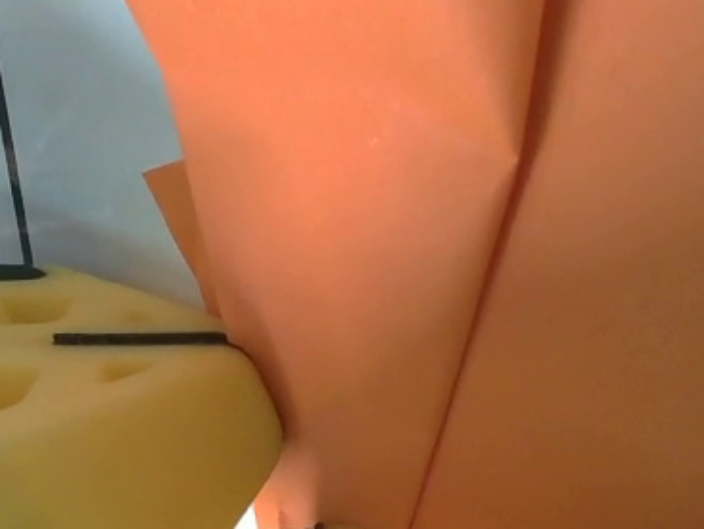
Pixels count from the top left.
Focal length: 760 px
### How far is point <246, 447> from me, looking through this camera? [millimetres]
Roughly 85mm.

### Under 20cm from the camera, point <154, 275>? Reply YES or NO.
YES.

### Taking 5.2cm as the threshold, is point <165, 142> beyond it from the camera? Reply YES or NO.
YES.

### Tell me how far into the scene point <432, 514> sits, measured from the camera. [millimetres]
Roughly 79mm.

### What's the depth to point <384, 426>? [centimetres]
Roughly 7.9cm.

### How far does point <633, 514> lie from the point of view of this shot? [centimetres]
Roughly 6.4cm.

